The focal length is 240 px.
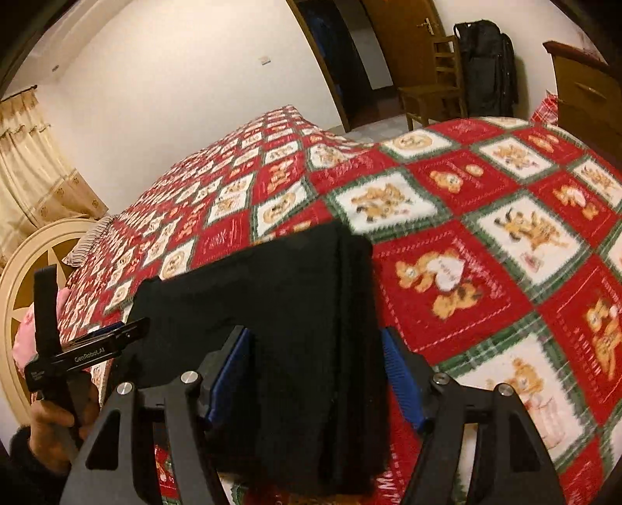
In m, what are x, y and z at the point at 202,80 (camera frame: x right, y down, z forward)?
(-0.969, -1.657, 1.449)

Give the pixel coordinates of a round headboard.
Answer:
(23, 272)

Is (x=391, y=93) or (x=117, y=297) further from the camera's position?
(x=391, y=93)

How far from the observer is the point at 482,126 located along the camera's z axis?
219 millimetres

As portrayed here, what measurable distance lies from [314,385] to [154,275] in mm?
338

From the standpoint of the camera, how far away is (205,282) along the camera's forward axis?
19.3 cm

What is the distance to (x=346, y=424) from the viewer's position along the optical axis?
0.286ft

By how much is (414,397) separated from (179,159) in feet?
8.027

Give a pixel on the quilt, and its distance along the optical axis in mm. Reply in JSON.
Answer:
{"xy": [486, 218], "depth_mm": 143}

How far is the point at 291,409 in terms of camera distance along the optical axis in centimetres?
10.0

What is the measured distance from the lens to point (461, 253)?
0.439 ft

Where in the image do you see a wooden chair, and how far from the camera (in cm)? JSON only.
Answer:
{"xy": [435, 89], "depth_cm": 109.4}

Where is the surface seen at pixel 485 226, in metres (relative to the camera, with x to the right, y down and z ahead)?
(0.127, -0.031, 0.139)

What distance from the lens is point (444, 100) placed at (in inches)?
50.31

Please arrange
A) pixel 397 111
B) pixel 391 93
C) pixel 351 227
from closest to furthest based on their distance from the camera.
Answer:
pixel 351 227, pixel 397 111, pixel 391 93

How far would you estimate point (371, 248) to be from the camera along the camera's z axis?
0.513 feet

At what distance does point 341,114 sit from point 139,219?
200.9 centimetres

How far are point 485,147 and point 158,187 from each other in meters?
1.357

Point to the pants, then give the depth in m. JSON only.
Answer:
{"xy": [272, 291], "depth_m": 0.155}

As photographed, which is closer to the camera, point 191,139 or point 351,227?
point 351,227

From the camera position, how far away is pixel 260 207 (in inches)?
11.90
